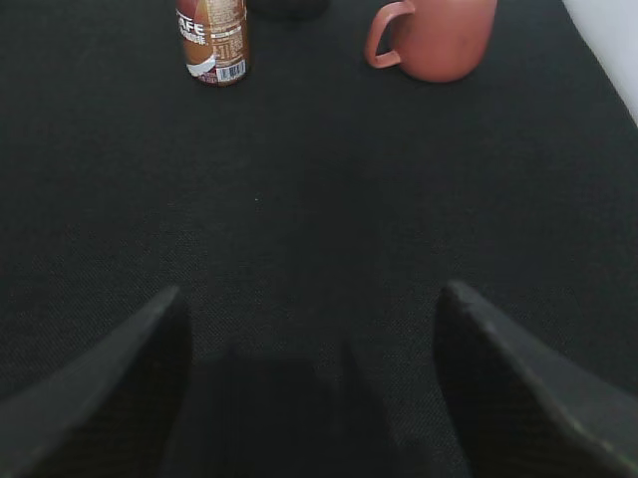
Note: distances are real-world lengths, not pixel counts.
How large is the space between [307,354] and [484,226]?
0.13m

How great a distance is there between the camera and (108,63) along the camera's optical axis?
0.40m

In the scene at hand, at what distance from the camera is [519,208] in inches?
12.08

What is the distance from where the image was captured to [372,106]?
1.201 ft

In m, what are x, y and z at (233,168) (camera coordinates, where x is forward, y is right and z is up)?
(0.328, -0.059, 0.035)

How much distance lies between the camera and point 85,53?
16.00 inches

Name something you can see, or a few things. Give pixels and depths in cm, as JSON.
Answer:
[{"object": "reddish mug", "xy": [437, 38], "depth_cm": 36.1}]

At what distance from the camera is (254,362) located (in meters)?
0.25

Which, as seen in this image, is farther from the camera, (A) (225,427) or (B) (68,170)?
(B) (68,170)

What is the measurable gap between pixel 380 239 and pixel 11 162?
0.25 meters

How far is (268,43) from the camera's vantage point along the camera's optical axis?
41.4 centimetres

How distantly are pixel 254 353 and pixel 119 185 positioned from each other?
150 mm

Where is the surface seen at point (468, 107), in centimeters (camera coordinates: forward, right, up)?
(36.5, 10.9, 8.5)

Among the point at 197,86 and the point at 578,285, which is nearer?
the point at 578,285

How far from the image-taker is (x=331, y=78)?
38.6 centimetres

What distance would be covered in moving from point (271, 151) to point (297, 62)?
4.05 inches

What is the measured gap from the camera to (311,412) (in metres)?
0.23
